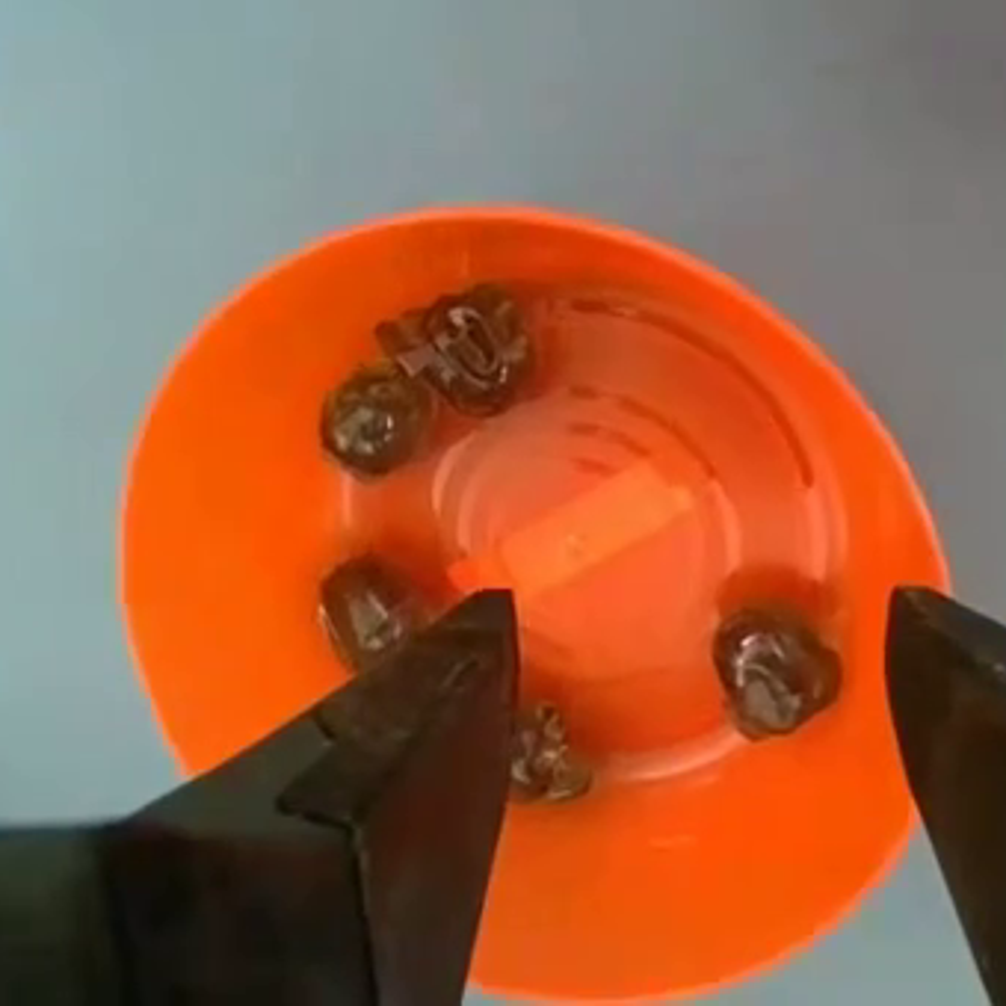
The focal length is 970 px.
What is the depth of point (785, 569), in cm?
15.8
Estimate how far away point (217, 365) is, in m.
0.130
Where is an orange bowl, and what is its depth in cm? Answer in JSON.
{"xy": [693, 430], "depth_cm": 15.7}
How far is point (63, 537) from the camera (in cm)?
19.4
